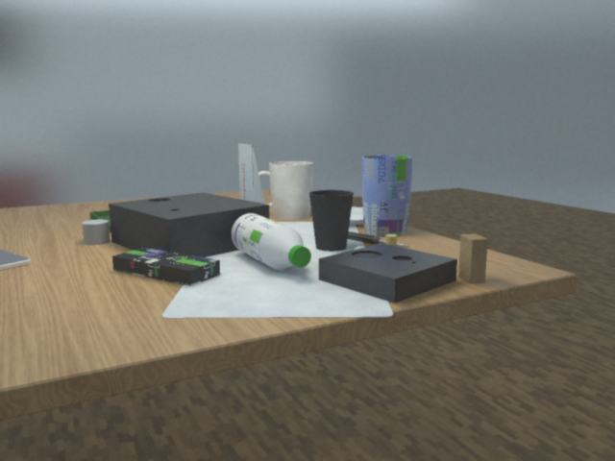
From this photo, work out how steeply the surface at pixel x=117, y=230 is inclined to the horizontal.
90 deg
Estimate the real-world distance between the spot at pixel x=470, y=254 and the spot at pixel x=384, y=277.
14.5 cm
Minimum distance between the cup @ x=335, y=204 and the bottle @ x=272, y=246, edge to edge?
7.0 cm
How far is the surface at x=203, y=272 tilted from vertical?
1 deg
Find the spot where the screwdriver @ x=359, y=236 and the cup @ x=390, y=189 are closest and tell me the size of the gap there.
4.4 cm
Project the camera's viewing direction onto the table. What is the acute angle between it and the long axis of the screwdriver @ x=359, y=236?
46 deg
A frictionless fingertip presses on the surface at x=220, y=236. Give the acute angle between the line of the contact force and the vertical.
90 deg
